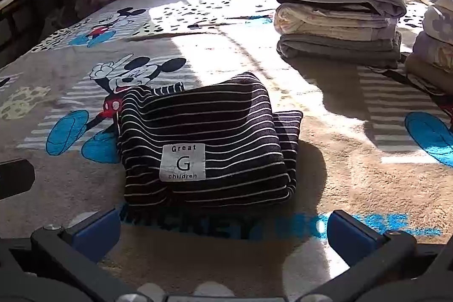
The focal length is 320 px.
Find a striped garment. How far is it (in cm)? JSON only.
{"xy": [231, 153], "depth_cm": 34.0}
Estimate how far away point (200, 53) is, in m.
0.685
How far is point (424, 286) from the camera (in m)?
0.055
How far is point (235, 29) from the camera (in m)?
0.780
